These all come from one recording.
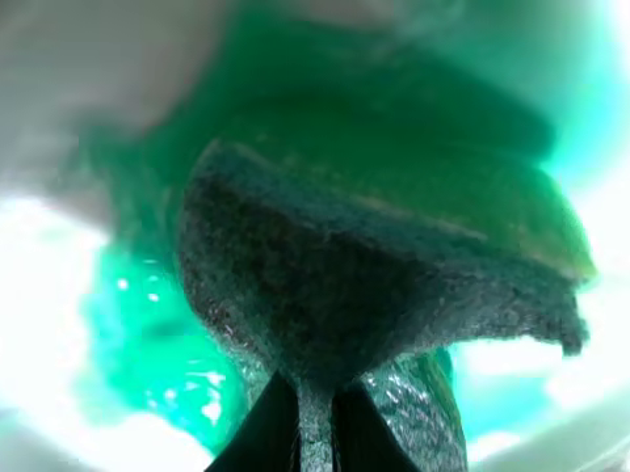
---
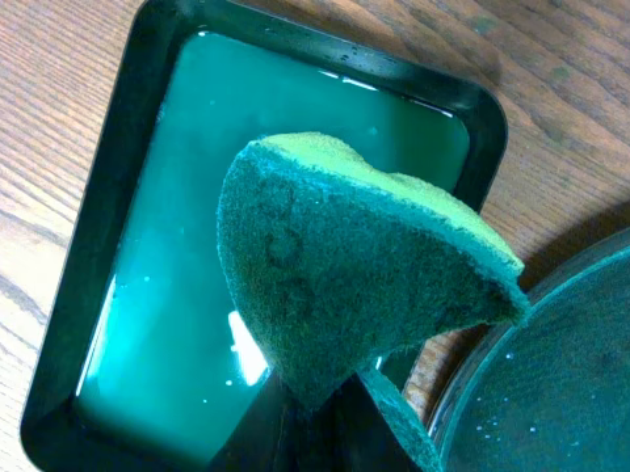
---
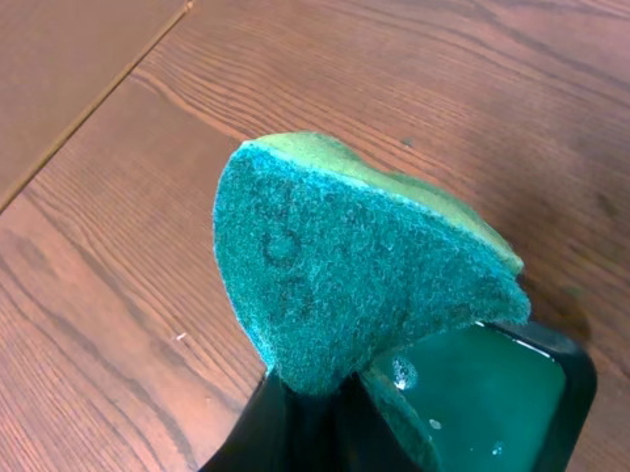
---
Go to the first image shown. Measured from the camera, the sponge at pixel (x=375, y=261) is 9 cm away.
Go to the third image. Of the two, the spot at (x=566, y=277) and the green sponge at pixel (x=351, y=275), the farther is the spot at (x=566, y=277).
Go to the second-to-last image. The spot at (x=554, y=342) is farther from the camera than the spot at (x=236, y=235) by 16 cm.
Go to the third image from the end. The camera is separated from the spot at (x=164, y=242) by 9 cm.
